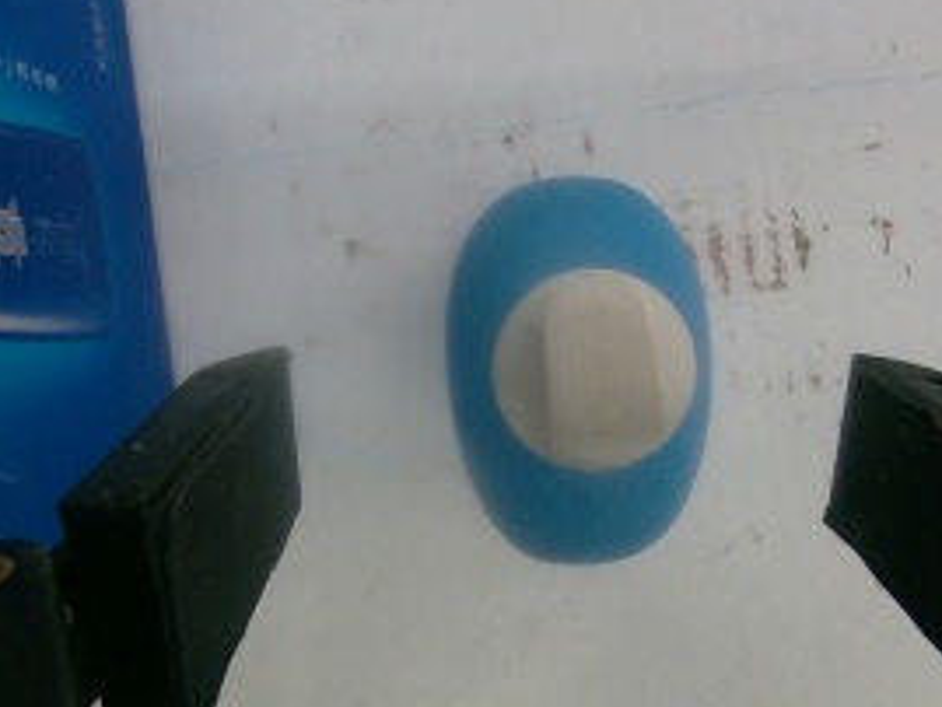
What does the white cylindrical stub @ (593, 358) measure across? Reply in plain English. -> For the white cylindrical stub @ (593, 358), the width is 31mm.
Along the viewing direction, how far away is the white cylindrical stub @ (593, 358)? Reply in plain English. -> Along the camera's viewing axis, the white cylindrical stub @ (593, 358) is 112mm out.
